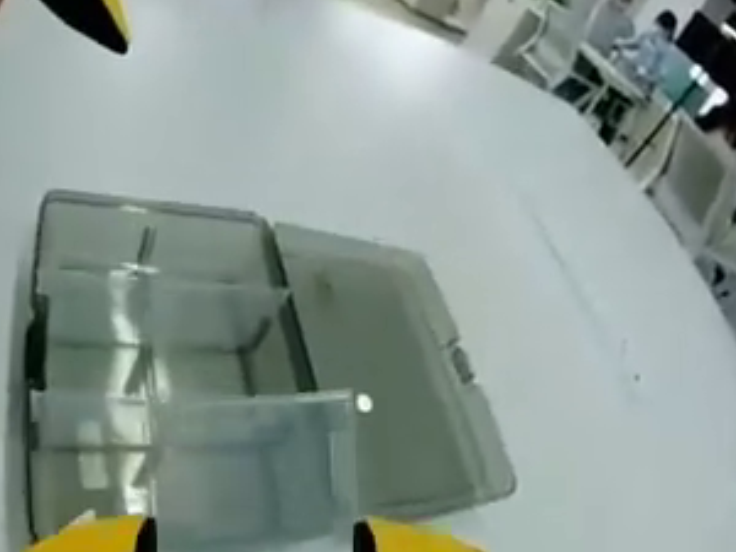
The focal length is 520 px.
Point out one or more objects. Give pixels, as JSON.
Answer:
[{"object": "small clear divider", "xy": [195, 472]}]

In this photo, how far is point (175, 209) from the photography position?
23.9 cm

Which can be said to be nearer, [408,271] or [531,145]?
[408,271]

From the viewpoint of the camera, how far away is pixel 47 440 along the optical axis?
0.172 meters

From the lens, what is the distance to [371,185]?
43.3cm

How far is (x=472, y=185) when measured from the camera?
1.760 feet

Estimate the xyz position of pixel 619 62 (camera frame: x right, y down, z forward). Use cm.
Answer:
(210.3, -167.7, 359.1)

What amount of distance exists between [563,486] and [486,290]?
167mm

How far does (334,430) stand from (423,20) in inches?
182.96

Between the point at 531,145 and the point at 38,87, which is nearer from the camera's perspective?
the point at 38,87

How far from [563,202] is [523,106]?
31.9 centimetres

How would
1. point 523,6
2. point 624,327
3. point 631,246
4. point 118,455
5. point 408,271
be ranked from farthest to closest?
point 523,6 → point 631,246 → point 624,327 → point 408,271 → point 118,455

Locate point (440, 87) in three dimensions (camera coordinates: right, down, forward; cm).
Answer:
(11.4, -27.2, 71.8)

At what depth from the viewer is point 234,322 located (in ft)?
0.784

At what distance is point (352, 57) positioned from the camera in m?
0.621

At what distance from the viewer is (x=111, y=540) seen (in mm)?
82

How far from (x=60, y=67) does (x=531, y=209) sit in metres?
0.502

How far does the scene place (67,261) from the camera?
0.232m
